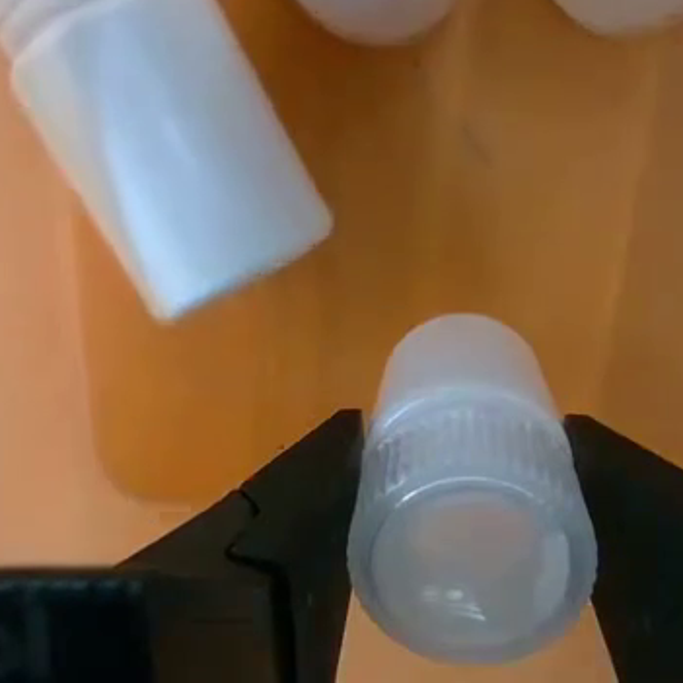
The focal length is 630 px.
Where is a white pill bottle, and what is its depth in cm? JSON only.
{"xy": [471, 493], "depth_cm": 8.3}
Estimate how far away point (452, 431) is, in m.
0.09
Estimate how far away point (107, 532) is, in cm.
17.6
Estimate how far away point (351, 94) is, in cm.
14.6
